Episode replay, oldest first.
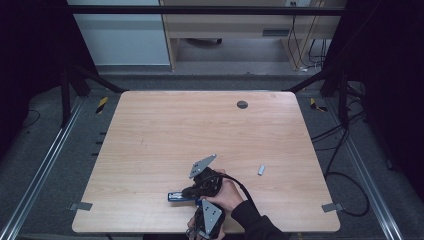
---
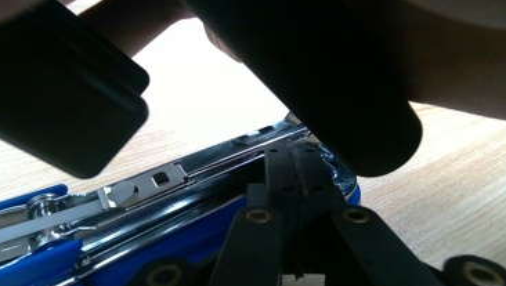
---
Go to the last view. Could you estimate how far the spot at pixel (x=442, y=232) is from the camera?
12.0 cm

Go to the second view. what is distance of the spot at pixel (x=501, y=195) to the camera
13.8 cm

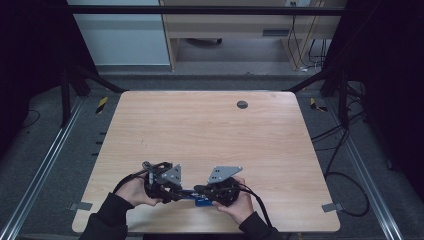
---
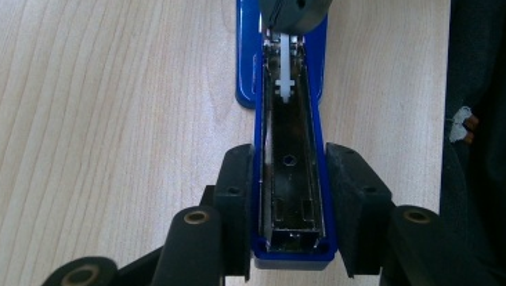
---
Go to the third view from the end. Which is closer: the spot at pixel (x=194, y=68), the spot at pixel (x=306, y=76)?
The spot at pixel (x=306, y=76)

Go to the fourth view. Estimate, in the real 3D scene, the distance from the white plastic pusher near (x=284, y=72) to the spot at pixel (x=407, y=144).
9.5 cm

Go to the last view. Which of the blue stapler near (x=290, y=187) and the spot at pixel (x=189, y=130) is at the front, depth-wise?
The blue stapler near (x=290, y=187)

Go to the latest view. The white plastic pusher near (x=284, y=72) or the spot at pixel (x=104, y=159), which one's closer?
The white plastic pusher near (x=284, y=72)

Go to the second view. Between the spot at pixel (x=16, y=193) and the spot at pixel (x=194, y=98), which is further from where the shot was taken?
The spot at pixel (x=194, y=98)

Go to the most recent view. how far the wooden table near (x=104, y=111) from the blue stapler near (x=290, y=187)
13.7 cm

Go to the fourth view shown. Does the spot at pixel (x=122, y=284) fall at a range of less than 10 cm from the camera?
Yes

